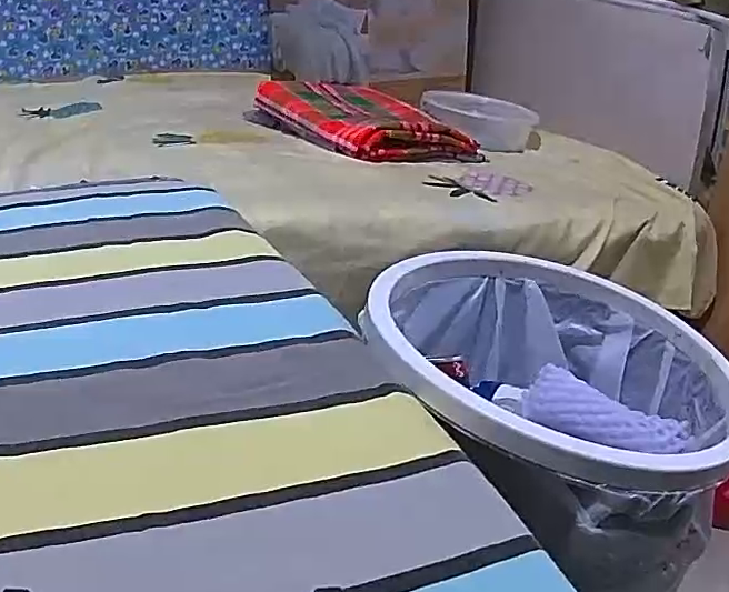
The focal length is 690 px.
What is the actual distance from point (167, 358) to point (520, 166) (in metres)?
0.973

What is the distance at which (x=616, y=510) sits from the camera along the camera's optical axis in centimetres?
28.9

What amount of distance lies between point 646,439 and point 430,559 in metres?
0.206

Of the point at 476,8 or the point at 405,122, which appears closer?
the point at 405,122

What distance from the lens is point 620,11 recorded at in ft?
3.946

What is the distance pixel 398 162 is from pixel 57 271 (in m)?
0.724

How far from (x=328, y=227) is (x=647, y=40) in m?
0.835

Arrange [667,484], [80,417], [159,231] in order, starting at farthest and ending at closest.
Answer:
[159,231] → [667,484] → [80,417]

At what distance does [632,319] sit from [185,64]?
1391mm

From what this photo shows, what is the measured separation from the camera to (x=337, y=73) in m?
1.449

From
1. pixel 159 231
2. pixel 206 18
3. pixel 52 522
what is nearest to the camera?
pixel 52 522

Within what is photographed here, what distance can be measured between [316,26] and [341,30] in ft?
0.294

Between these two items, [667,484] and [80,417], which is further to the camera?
[667,484]

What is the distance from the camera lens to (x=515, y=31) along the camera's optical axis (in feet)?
4.788

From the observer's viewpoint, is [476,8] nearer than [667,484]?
No

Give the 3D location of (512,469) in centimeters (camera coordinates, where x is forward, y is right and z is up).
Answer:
(30.1, 7.0, -7.5)

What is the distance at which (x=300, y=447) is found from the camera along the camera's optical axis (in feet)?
0.879

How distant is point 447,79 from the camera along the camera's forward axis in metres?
1.515

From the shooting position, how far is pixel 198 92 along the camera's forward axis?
4.583ft

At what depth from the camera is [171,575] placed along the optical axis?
0.195 metres

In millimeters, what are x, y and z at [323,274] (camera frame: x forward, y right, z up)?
(764, -45, 23)

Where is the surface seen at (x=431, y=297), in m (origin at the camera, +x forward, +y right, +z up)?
(0.462, 0.045, 0.000)

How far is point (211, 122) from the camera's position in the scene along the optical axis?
1.175 metres
